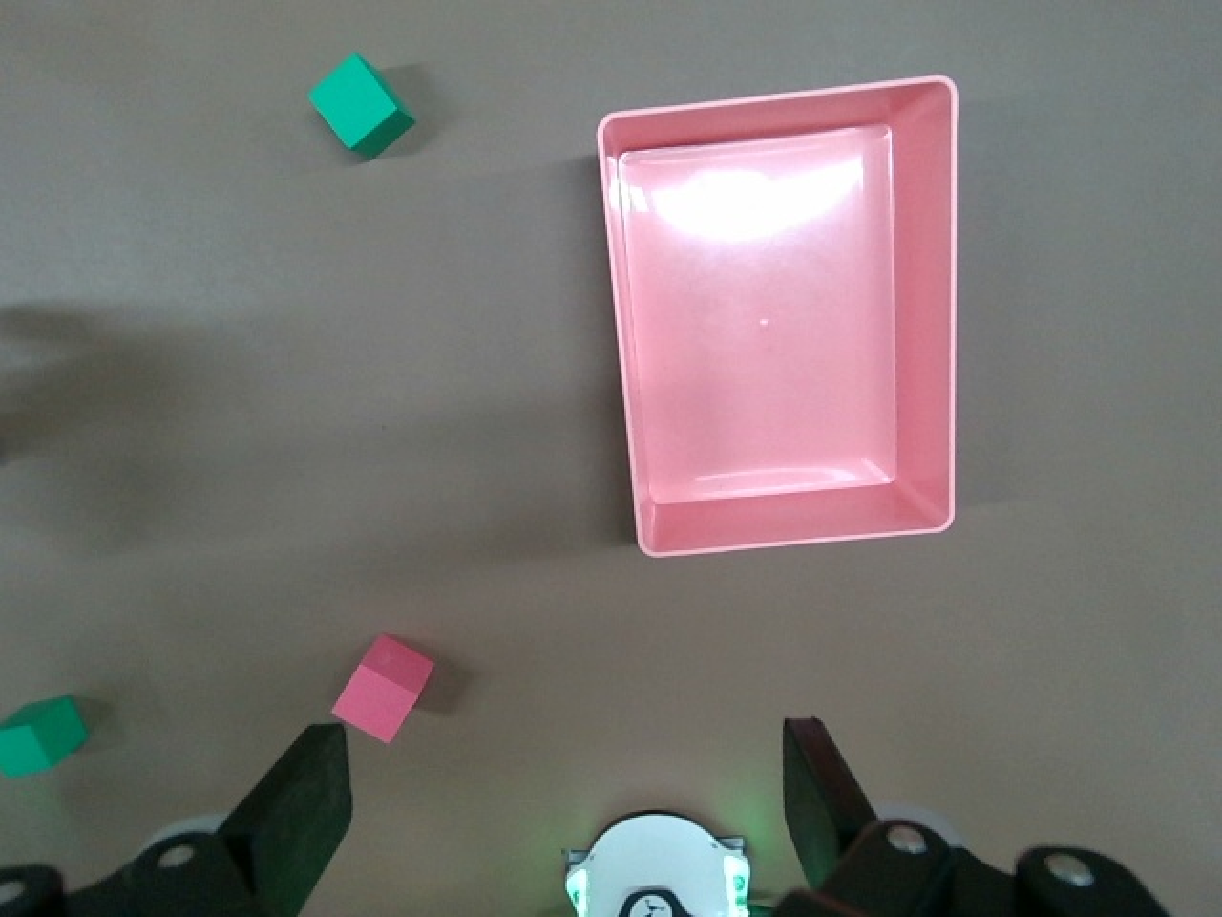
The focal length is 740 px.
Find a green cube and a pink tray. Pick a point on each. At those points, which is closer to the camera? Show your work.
Green cube: at (354, 100), depth: about 54.3 cm
Pink tray: at (783, 224), depth: about 60.3 cm
Compare the depths: 54.3 < 60.3
Closer: green cube
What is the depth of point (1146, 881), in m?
0.76
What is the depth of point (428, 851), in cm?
77.4
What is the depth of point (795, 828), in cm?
13.9
